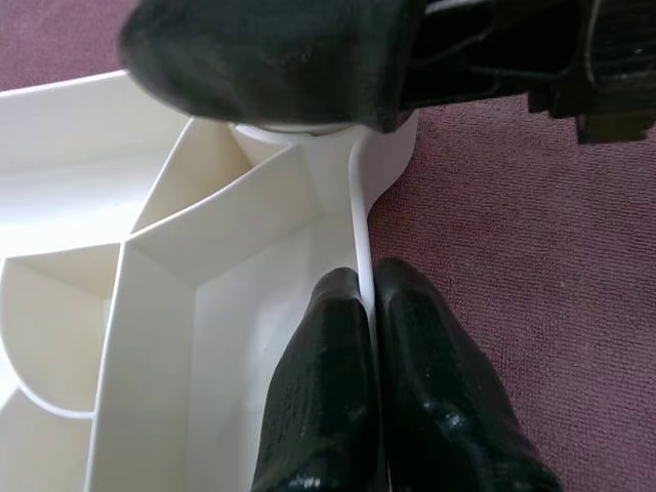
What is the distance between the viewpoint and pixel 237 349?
13.9cm

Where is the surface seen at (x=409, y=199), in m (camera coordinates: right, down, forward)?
(0.027, -0.016, 0.142)

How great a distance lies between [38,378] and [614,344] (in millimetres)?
167

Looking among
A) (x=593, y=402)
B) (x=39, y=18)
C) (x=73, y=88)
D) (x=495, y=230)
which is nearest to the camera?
(x=593, y=402)

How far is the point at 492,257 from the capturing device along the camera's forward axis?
12.7 centimetres

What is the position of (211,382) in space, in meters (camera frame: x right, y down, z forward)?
(-0.039, 0.044, 0.136)

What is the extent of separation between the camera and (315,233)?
6.05 inches

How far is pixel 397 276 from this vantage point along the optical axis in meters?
0.082

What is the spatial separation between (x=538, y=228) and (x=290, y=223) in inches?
3.18

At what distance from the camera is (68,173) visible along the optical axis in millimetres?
208

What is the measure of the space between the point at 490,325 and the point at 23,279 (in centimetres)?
15.6

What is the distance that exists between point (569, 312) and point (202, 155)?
0.426ft

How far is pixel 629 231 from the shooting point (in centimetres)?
12.1

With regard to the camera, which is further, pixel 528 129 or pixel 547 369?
pixel 528 129

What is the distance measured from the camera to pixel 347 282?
8.5 cm

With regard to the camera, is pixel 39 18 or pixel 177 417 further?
pixel 39 18

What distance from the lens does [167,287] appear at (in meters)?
0.141

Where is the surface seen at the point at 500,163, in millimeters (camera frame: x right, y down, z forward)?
(57, -28, 139)

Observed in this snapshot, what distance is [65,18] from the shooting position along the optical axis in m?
0.252

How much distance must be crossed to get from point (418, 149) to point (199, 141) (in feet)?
0.259

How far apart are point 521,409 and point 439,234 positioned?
5.5 cm

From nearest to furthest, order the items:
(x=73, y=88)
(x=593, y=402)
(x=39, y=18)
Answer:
(x=593, y=402) → (x=73, y=88) → (x=39, y=18)

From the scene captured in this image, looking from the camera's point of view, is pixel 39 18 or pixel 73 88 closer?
pixel 73 88
